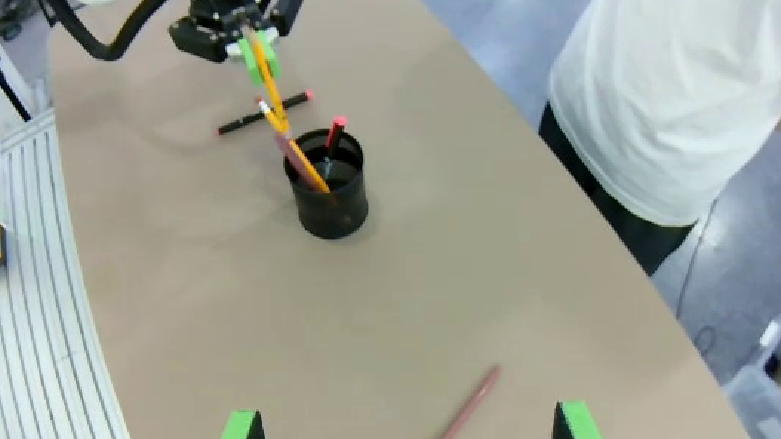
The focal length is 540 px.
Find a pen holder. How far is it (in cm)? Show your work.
Pixel: (335, 215)
Edges: (320, 129), (330, 237)
Size in pixels = sqrt((330 - 320)^2 + (237 - 129)^2) = 108 px
True size: about 12.0 cm
Distance from the camera = focal length * true size / size in pixels = 540 * 12.0 / 108 = 60.0 cm
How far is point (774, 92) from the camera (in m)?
0.511
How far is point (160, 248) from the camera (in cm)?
60.3
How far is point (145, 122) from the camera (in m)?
0.684
